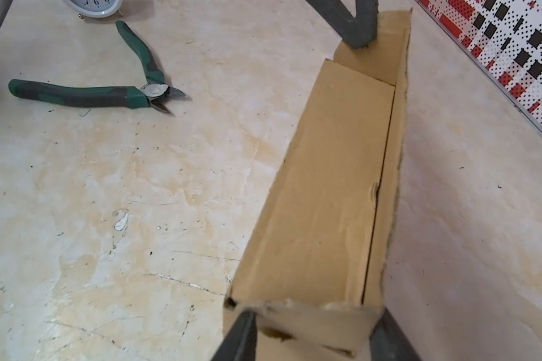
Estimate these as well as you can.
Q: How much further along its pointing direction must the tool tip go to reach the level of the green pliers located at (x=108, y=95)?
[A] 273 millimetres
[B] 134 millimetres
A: [A]
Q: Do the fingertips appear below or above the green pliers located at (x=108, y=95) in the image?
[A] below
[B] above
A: [A]
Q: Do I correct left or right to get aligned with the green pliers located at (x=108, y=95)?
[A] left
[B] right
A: [A]
